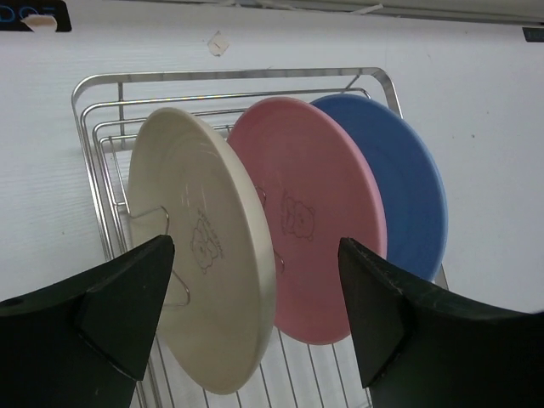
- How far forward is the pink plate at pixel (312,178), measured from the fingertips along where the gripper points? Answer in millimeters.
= 91
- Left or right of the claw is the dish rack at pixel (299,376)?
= right
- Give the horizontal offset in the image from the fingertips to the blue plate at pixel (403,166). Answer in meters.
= right 0.106
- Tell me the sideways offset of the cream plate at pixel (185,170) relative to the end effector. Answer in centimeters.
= left 4.7
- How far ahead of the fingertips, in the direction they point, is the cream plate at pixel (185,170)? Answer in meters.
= 0.075
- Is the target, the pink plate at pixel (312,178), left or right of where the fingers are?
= right
